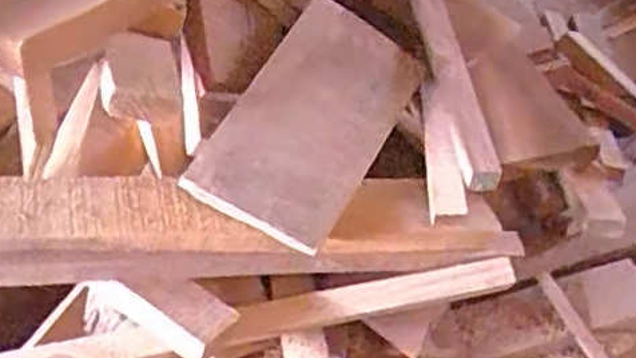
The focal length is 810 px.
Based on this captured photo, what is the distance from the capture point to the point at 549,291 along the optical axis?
1.453m

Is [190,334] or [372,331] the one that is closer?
[190,334]

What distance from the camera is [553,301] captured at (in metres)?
1.450

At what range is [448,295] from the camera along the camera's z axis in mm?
1256

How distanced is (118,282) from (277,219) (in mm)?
231

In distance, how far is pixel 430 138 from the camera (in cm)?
122.0

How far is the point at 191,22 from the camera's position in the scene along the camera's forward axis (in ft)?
4.082

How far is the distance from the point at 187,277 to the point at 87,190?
0.184 m

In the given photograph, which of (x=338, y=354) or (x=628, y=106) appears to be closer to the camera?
(x=338, y=354)

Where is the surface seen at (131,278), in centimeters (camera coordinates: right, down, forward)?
(-24.9, 13.2, 109.3)

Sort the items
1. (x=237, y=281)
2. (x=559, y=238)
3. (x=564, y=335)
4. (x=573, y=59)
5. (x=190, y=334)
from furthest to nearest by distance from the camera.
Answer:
(x=573, y=59) → (x=559, y=238) → (x=564, y=335) → (x=237, y=281) → (x=190, y=334)

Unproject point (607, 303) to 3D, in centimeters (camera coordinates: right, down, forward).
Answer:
(51.9, 22.3, 148.5)

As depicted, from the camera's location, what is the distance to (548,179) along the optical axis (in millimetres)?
1479

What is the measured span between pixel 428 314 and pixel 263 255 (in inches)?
11.27

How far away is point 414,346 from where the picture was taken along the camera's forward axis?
1301 millimetres

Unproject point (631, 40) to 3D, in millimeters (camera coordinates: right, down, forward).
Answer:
(894, -395, 2312)

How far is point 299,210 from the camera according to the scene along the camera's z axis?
1163 mm

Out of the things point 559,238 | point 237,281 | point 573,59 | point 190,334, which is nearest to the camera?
point 190,334

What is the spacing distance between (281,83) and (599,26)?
1.409m

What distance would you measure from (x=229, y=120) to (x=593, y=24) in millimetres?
1519

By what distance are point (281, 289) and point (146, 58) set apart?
39.1cm

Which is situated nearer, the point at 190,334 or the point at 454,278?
the point at 190,334

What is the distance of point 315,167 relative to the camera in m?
1.207
